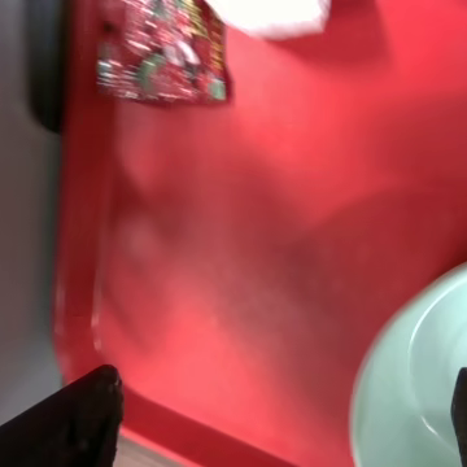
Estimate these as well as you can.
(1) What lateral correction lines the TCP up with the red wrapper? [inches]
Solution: 1.9 inches left
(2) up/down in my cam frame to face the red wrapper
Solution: up
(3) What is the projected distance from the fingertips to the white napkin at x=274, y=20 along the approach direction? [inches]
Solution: 2.8 inches
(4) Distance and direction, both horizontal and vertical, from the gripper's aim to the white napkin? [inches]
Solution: 0.2 inches left, 3.0 inches up
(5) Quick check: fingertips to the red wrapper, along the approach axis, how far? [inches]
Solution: 4.3 inches
